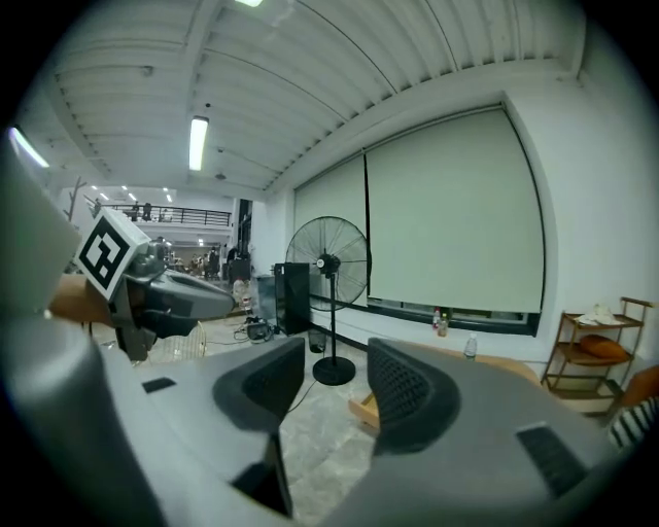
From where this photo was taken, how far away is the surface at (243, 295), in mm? 3184mm
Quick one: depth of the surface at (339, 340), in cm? 200.6cm
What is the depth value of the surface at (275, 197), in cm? 336.3cm
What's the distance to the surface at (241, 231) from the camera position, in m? 6.637m
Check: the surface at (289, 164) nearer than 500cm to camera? yep
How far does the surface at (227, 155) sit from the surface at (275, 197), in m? 1.392m
